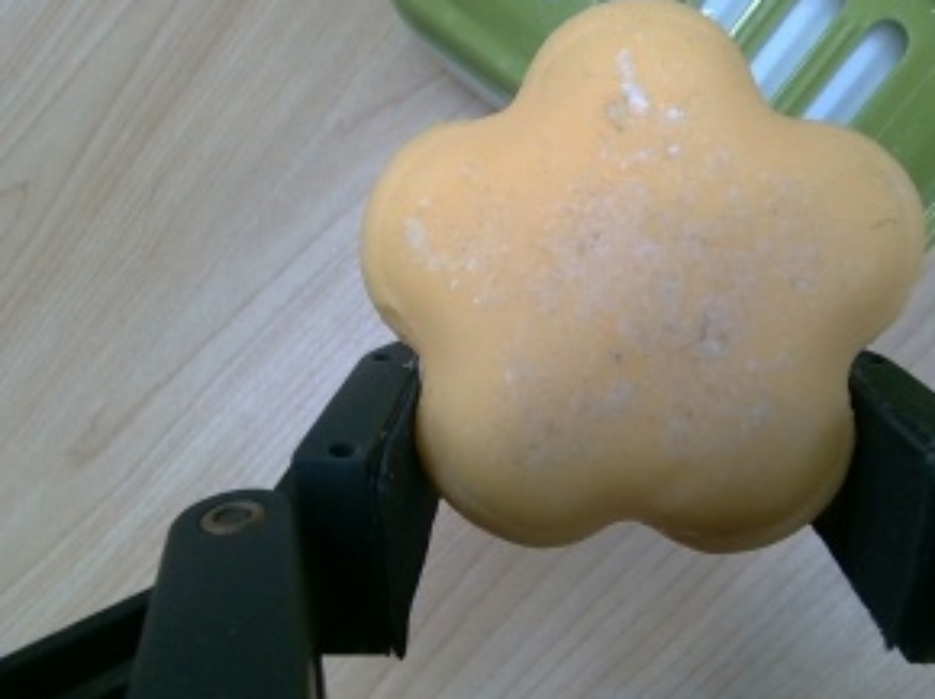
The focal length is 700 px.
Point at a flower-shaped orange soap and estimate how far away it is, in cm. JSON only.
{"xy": [646, 243], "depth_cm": 7.2}
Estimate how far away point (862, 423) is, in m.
0.084
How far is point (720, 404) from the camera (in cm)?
7.4
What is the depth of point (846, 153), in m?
0.075
